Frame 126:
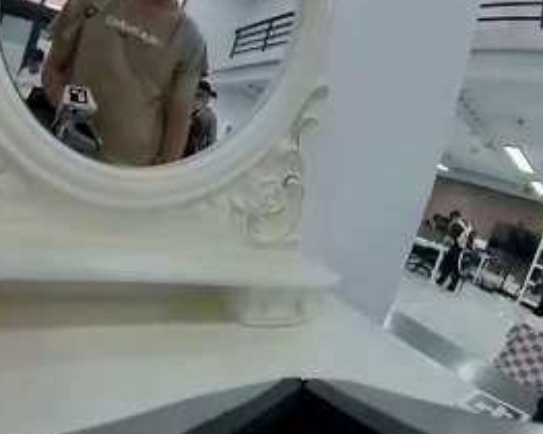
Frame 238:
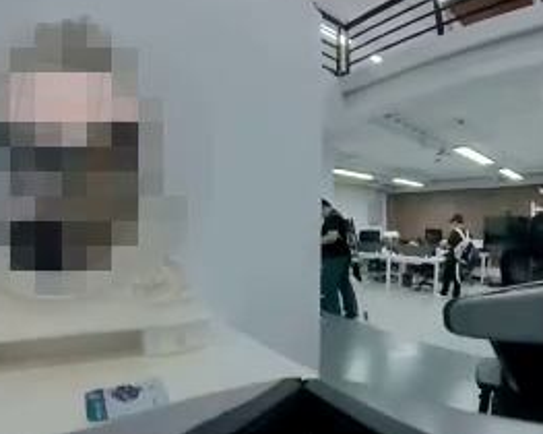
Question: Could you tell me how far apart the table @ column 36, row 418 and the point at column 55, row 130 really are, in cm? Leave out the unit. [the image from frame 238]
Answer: 68.2

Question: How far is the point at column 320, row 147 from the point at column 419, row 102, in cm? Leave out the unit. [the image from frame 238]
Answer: 267.7

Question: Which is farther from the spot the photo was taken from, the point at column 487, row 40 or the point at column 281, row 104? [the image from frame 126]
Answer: point at column 487, row 40

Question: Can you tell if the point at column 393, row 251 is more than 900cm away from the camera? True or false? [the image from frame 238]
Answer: false

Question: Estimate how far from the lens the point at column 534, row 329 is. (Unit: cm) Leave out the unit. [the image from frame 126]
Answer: 214.5

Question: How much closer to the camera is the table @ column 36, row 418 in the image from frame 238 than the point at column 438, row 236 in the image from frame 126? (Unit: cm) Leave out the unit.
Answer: 483.8

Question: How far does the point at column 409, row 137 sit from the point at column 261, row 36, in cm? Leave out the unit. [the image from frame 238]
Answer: 386.9

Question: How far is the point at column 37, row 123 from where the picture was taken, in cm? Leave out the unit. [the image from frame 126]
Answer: 36.1

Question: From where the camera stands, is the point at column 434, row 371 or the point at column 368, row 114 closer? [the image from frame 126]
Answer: point at column 434, row 371

